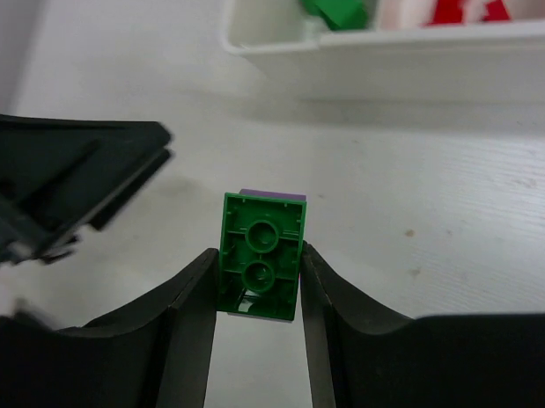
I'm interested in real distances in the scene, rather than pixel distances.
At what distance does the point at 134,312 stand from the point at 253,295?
2.51 inches

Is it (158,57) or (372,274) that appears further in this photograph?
(158,57)

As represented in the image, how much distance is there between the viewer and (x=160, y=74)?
38.3 cm

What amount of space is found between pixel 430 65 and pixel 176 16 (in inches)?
12.11

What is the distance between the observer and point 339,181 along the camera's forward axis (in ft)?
0.90

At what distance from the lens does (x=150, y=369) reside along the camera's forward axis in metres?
0.06

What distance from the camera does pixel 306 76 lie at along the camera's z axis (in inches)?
9.00

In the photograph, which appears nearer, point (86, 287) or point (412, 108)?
point (412, 108)

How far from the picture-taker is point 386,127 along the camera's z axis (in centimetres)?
26.4

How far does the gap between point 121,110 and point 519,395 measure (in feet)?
1.45

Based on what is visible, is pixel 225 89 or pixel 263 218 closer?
pixel 263 218

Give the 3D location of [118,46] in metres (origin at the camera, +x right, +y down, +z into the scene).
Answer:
(-0.188, -0.193, 0.423)

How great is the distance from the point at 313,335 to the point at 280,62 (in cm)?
17.4

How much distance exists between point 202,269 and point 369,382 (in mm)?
73

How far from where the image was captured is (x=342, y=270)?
26.5 centimetres

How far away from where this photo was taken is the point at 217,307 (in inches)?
5.19

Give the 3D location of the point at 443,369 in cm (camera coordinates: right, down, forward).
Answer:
(1.5, 1.5, 3.0)

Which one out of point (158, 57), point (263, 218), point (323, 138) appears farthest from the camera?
point (158, 57)

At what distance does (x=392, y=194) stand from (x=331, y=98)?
8.6 centimetres

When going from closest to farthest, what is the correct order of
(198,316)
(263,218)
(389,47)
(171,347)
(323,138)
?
(171,347), (198,316), (263,218), (389,47), (323,138)

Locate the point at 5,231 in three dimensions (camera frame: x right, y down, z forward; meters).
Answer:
(-0.123, 0.013, 0.158)

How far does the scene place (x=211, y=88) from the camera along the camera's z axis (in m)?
0.35

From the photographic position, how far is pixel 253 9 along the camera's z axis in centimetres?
23.4
